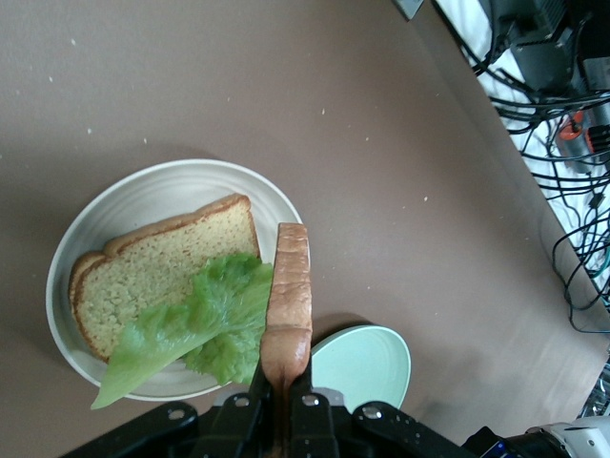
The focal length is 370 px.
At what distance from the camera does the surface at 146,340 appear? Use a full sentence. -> The surface at 146,340 appears at a camera distance of 247 mm.
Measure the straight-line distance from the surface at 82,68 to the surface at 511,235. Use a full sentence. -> Measured in 3D, the distance from the surface at 82,68 to the surface at 511,235 is 587 mm.
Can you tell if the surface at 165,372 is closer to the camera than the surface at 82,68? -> No
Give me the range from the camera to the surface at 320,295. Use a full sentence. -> The surface at 320,295 is at a depth of 399 mm.
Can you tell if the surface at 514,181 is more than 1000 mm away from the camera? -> No
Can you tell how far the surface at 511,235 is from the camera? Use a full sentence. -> The surface at 511,235 appears at a camera distance of 578 mm.
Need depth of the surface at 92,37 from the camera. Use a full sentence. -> The photo places the surface at 92,37 at a depth of 232 mm.
